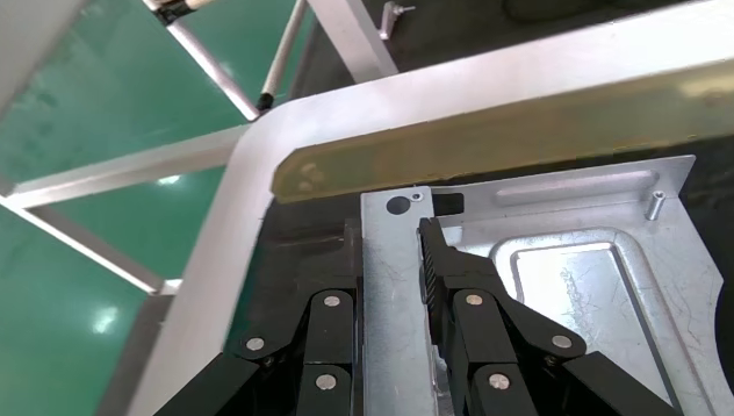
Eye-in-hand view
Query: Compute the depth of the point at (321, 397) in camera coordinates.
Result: It's roughly 9.0 centimeters from the lens.
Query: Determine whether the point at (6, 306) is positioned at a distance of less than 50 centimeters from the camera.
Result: No.
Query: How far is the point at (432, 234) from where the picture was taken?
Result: Depth: 15.7 centimeters.
